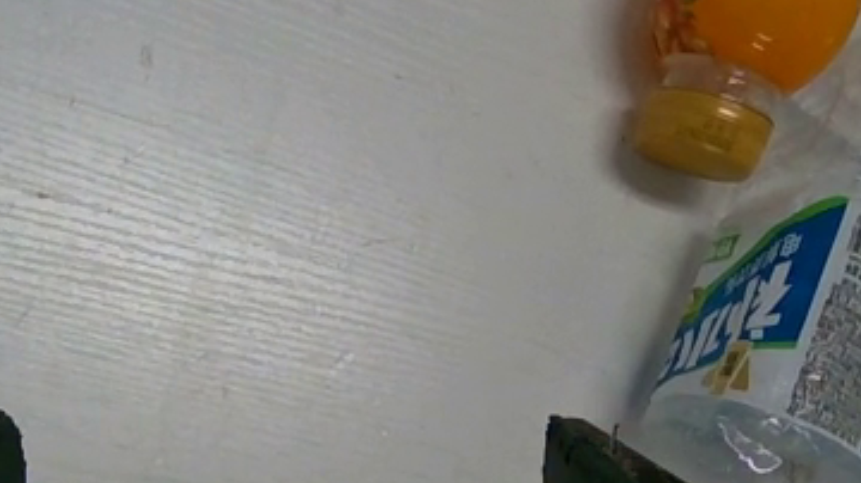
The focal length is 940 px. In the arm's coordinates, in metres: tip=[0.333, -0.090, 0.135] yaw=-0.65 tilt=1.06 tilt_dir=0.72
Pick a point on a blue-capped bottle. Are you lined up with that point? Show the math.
Blue-capped bottle: pixel (811, 333)
Where the gripper would land if it went straight down: (149, 446)
Gap right in the image ≈ 0.174 m
Gap up in the image ≈ 0.032 m
Image right, in the arm's axes = (cos(yaw), sin(yaw)) = (cos(-0.65), sin(-0.65)) = (0.796, -0.605)
Image up, in the arm's axes = (-sin(yaw), cos(yaw)) = (0.605, 0.796)
Move = gap right · image right + gap up · image up = 0.174 · (0.796, -0.605) + 0.032 · (0.605, 0.796) = (0.158, -0.080) m
Goal = tip + move = (0.333, -0.090) + (0.158, -0.080) = (0.491, -0.170) m
Length of the move = √(0.158² + (-0.080)²) = 0.177 m
Lined up (within 0.02 m)? 0.177 ≥ 0.02, so no
